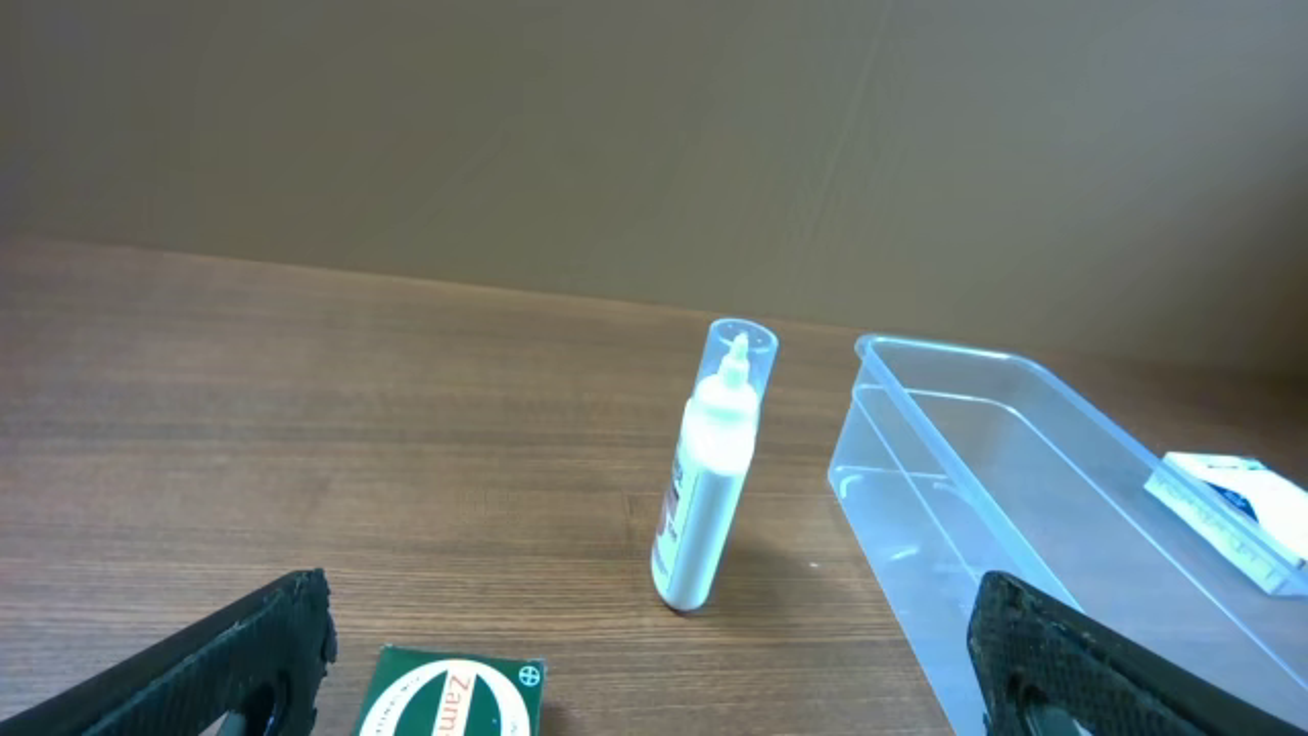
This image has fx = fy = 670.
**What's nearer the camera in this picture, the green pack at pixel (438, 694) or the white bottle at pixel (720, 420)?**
the green pack

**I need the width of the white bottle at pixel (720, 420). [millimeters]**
around 30 millimeters

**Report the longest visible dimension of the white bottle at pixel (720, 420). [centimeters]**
around 13.9 centimeters

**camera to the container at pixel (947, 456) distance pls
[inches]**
around 11.6 inches

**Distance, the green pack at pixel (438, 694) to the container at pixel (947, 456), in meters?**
around 0.227 meters

